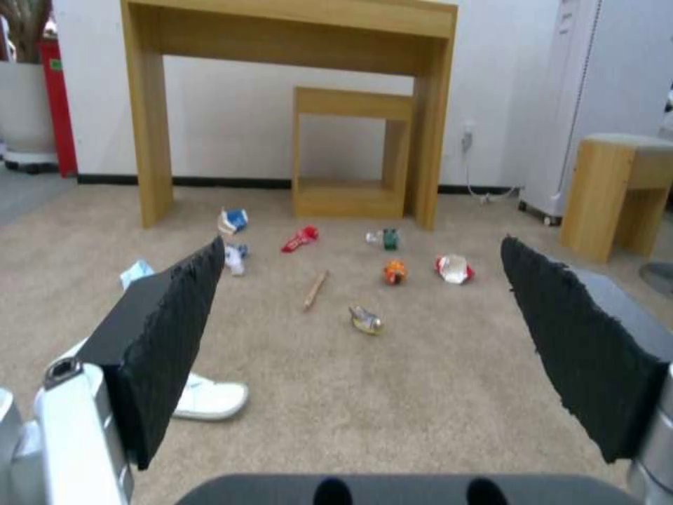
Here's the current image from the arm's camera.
distance camera the spot at x=452, y=356
Measure in m.
Answer:
The spot at x=452, y=356 sits about 0.9 meters away.
Tell me how far into the scene the spot at x=86, y=71 sits, measured from the camera. Measure in m.
Answer:
1.8 meters or so.
Taking depth into account, what's the distance between the spot at x=335, y=104 and the spot at x=297, y=240 (m)?
Answer:
0.5 meters or so.
